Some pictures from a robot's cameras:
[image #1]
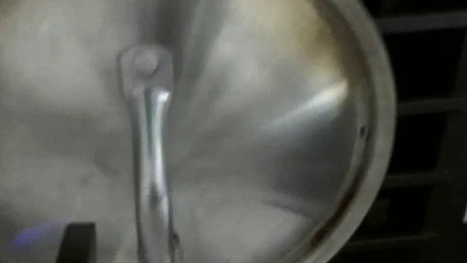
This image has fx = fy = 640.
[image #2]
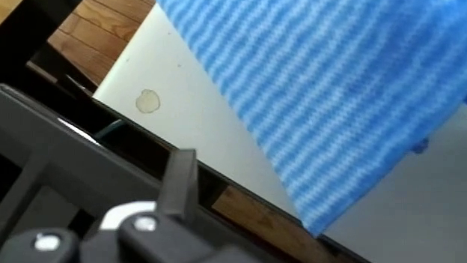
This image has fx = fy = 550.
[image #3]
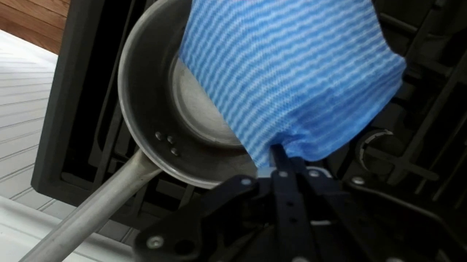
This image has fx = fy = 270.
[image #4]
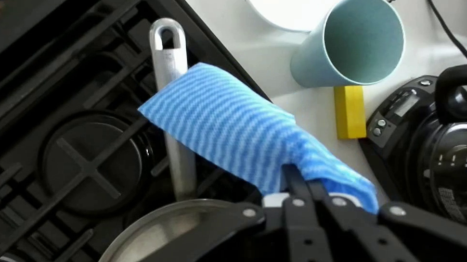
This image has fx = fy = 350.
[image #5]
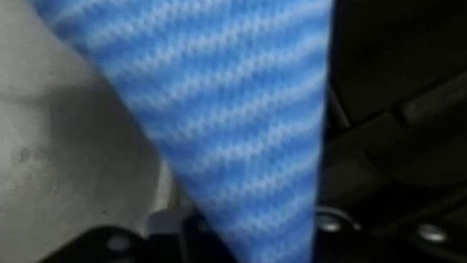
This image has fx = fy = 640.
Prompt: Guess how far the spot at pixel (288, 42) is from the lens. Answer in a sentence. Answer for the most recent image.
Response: The camera sees the spot at pixel (288, 42) at a depth of 113 millimetres.

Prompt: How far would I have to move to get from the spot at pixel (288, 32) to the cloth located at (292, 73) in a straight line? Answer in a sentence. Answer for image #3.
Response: distance from the spot at pixel (288, 32) to the cloth located at (292, 73) is roughly 25 millimetres

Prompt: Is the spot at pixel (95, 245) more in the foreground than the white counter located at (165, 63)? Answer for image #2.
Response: yes

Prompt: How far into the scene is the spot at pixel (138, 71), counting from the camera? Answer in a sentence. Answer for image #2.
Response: Relative to the camera, the spot at pixel (138, 71) sits at a depth of 279 millimetres.

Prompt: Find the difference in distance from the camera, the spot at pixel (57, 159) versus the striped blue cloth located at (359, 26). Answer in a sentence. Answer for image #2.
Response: Compared with the striped blue cloth located at (359, 26), the spot at pixel (57, 159) is farther from the lens by 65 millimetres.

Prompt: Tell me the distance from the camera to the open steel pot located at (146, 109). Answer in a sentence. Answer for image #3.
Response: The scene depth at the open steel pot located at (146, 109) is 226 millimetres.

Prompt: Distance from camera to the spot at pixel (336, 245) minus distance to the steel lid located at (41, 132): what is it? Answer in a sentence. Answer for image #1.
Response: The additional distance from the camera to the spot at pixel (336, 245), beyond the steel lid located at (41, 132), is 43 millimetres.

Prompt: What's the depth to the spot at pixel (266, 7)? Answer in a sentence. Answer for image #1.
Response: The estimated depth of the spot at pixel (266, 7) from the camera is 234 millimetres.

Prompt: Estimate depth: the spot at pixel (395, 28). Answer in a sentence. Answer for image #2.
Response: The z-distance from the camera to the spot at pixel (395, 28) is 166 millimetres.

